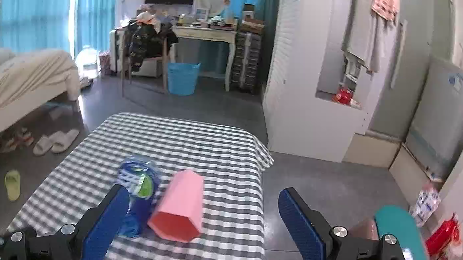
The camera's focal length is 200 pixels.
For my lab report, what is the width of the pink cup near (180, 207)? Use a full sentence. -> From the image, the width of the pink cup near (180, 207) is estimated at 5.8 cm.
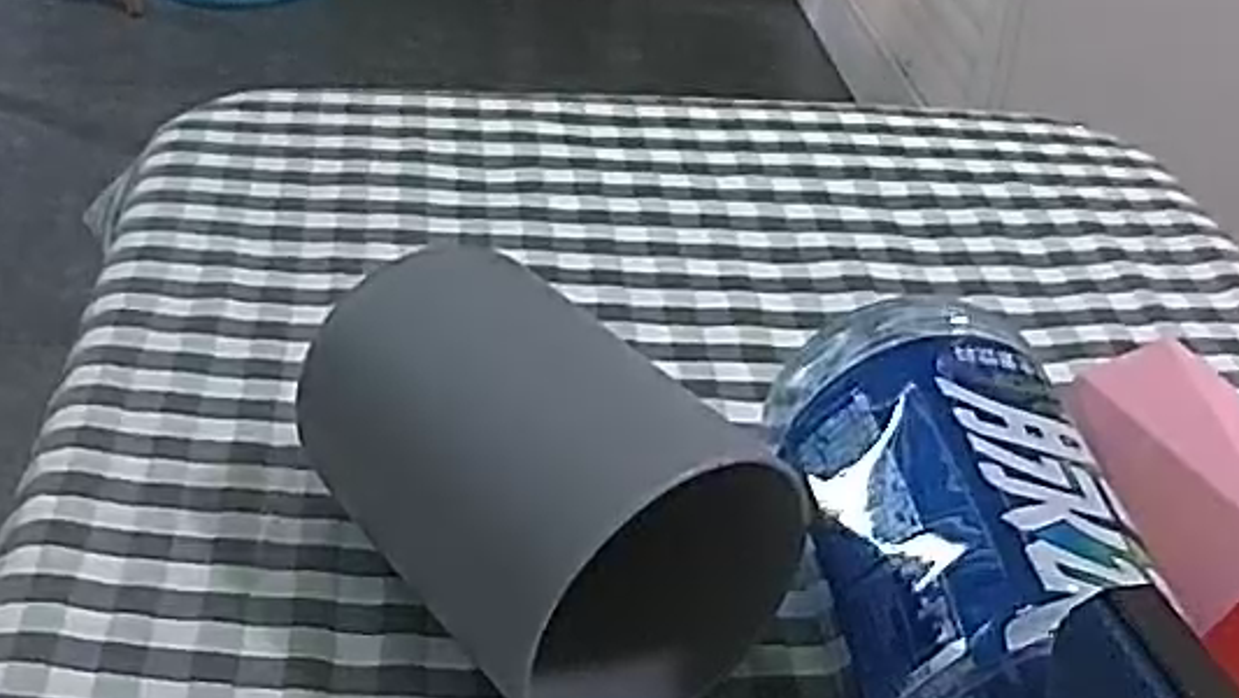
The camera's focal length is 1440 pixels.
For my lab report, what is the width of the grey round cup near (552, 492)? Use a full sentence. -> From the image, the width of the grey round cup near (552, 492) is estimated at 6.7 cm.
